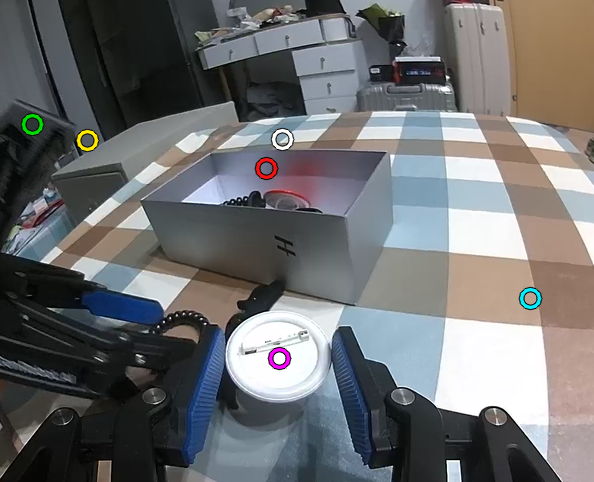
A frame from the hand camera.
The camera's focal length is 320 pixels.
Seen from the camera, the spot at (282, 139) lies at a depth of 51.7 centimetres.
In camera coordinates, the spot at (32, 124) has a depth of 8.2 centimetres.
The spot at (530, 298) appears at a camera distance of 16.4 centimetres.
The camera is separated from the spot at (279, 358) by 11.8 centimetres.
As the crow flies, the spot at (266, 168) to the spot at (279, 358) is 20.5 centimetres.
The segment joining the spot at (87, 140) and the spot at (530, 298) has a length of 340.2 centimetres.
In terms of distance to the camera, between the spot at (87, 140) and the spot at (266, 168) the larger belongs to the spot at (87, 140).
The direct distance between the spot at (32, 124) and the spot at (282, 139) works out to 45.8 centimetres.
